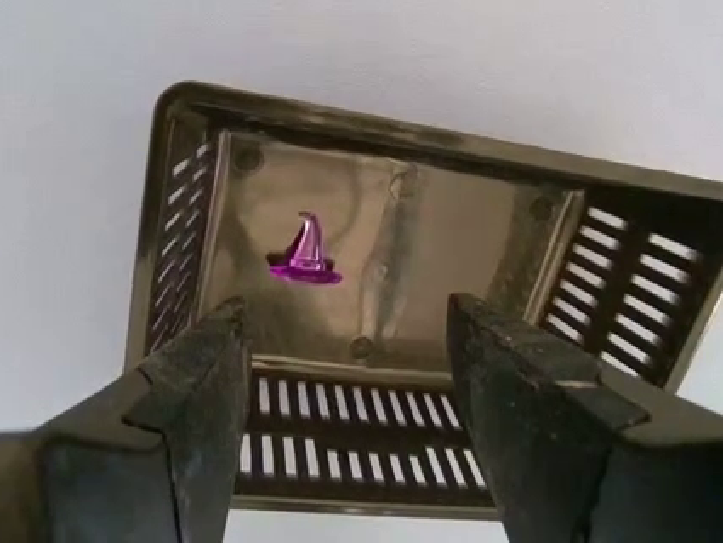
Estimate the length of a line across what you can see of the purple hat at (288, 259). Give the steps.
Real size ≈ 1.8 cm
Edges: (271, 267), (321, 246)
Size in pixels = √((321 - 271)² + (267 - 246)²) = 54 px
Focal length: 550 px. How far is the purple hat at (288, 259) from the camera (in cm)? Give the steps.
Depth = focal length · real size / size in pixels = 550 · 1.8 / 54 = 18.3 cm
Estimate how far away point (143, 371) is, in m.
0.073
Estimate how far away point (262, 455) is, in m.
0.165
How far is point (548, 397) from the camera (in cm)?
7.1
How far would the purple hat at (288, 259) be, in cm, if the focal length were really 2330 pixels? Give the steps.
Depth = focal length · real size / size in pixels = 2330 · 1.8 / 54 = 77.7 cm
